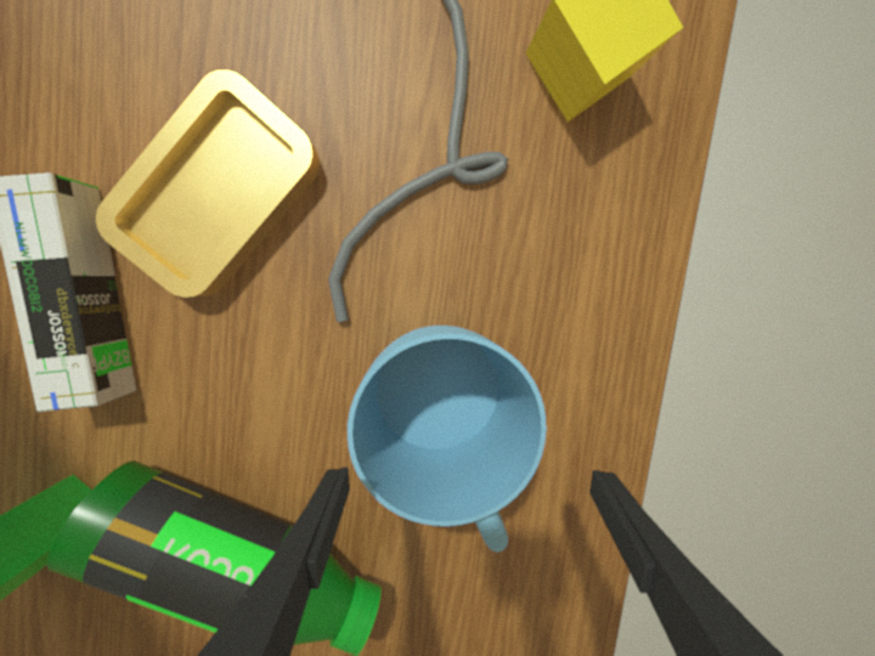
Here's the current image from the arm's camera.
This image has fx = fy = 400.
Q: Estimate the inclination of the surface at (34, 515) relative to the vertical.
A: approx. 0°
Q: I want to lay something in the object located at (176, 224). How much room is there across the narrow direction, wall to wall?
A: approx. 1.6 in
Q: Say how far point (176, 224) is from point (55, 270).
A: approx. 2.0 in
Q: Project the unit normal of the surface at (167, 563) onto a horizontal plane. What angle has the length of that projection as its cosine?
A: approx. 66°
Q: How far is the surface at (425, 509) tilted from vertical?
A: approx. 0°
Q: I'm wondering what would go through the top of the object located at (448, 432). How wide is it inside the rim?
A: approx. 2.8 in
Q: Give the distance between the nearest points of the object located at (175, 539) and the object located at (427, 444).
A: approx. 2.3 in
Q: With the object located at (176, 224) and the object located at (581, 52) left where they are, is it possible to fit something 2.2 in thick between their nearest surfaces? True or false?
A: true
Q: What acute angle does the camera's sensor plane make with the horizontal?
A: approx. 8°
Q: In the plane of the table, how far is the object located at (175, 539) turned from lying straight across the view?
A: approx. 27°
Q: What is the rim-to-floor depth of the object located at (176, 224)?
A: approx. 0.3 in
